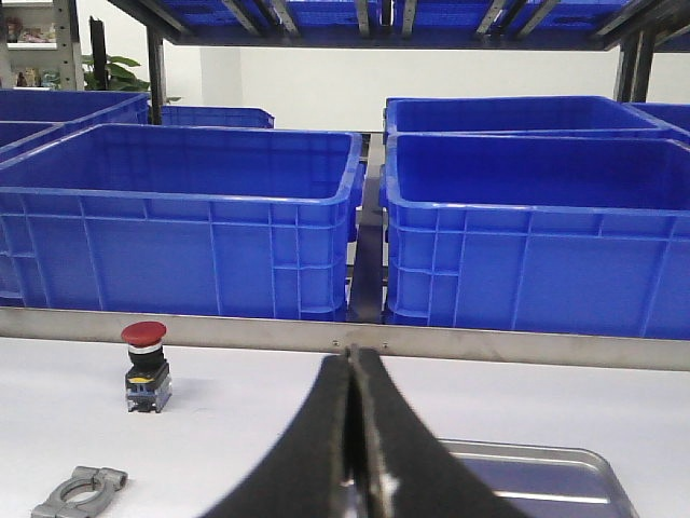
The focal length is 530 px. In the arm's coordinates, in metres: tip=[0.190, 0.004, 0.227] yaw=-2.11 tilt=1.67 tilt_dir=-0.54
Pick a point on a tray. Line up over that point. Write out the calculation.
Tray: at (550, 482)
Where the gripper would land: below the image
Error right in the image ≈ 0.146 m
Error up in the image ≈ 0.243 m
Image right, in the arm's axes = (cos(yaw), sin(yaw)) = (cos(-2.11), sin(-2.11)) = (-0.513, -0.858)
Image up, in the arm's axes = (-sin(yaw), cos(yaw)) = (0.858, -0.513)
Move = error right × image right + error up × image up = 0.146 × (-0.513, -0.858) + 0.243 × (0.858, -0.513) = (0.134, -0.250) m
Target = tip + move = (0.190, 0.004) + (0.134, -0.250) = (0.324, -0.246) m
Length of the move = √(0.134² + (-0.250)²) = 0.284 m
Lined up already (within 0.02 m)? 0.284 ≥ 0.02, so no
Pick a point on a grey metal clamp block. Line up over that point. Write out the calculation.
Grey metal clamp block: at (104, 480)
Where the gripper would land: below the image
Error right in the image ≈ -0.183 m
Error up in the image ≈ 0.225 m
Image right, in the arm's axes = (cos(yaw), sin(yaw)) = (cos(-2.11), sin(-2.11)) = (-0.513, -0.858)
Image up, in the arm's axes = (-sin(yaw), cos(yaw)) = (0.858, -0.513)
Move = error right × image right + error up × image up = -0.183 × (-0.513, -0.858) + 0.225 × (0.858, -0.513) = (0.287, 0.042) m
Target = tip + move = (0.190, 0.004) + (0.287, 0.042) = (0.477, 0.046) m
Length of the move = √(0.287² + 0.042²) = 0.290 m
Lined up already (within 0.02 m)? 0.290 ≥ 0.02, so no
